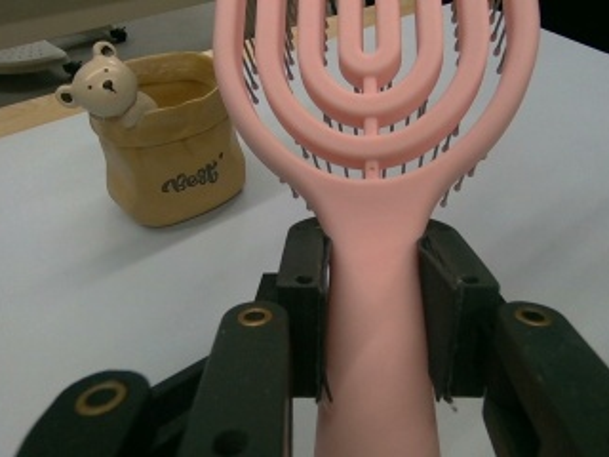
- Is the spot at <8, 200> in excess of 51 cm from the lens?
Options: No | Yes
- No
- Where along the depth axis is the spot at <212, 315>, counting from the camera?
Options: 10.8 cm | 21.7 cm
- 21.7 cm
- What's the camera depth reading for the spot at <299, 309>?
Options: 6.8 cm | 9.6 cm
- 6.8 cm
